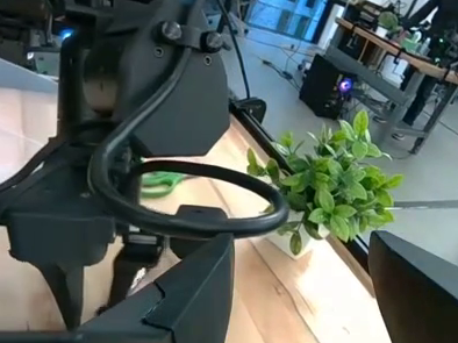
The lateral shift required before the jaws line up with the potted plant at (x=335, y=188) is 4.8 centimeters right.
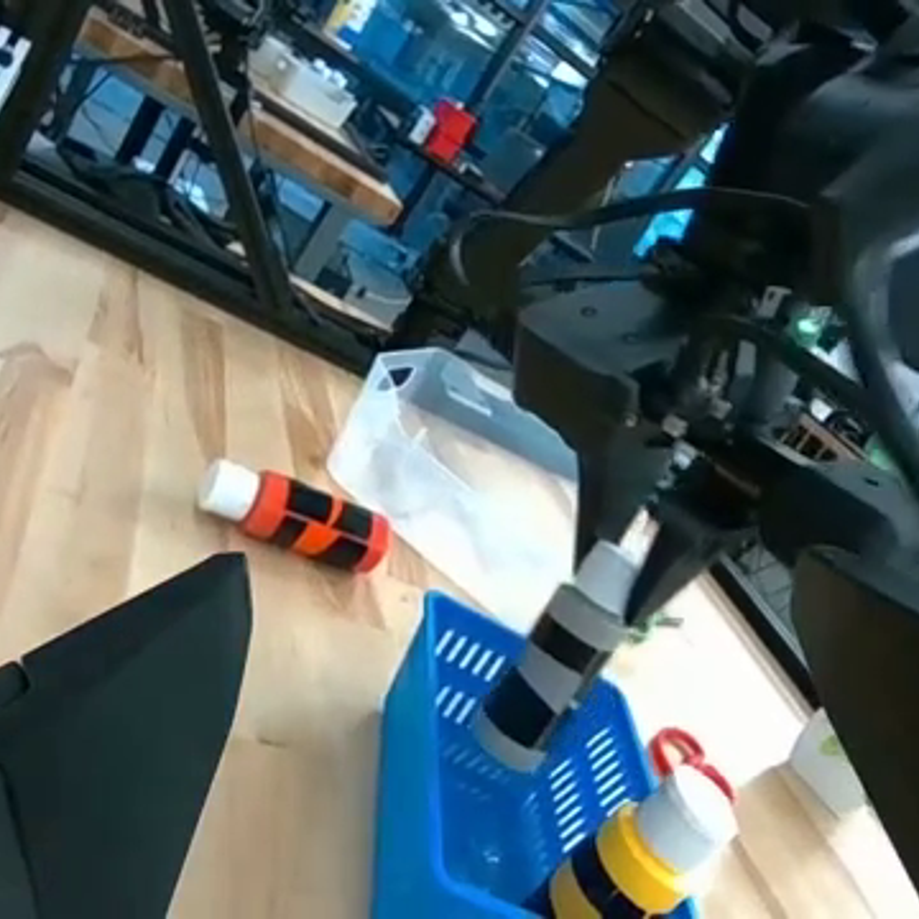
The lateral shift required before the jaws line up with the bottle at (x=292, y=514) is 9.8 centimeters left.
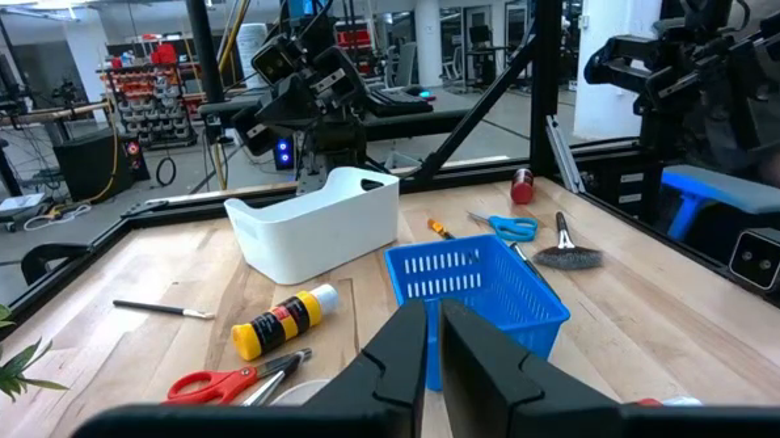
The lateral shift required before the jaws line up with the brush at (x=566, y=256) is 17.9 centimeters right.
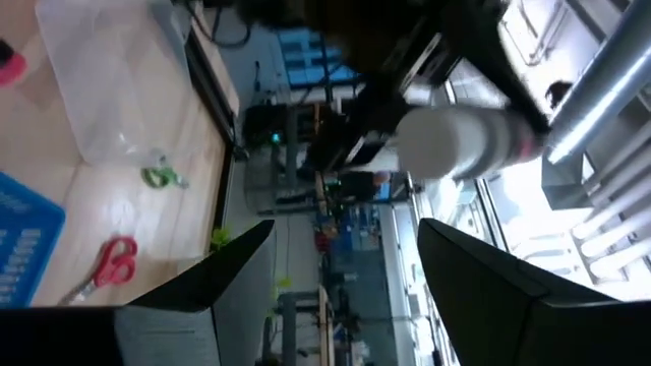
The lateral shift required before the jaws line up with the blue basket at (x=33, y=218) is 24.0 centimeters left.
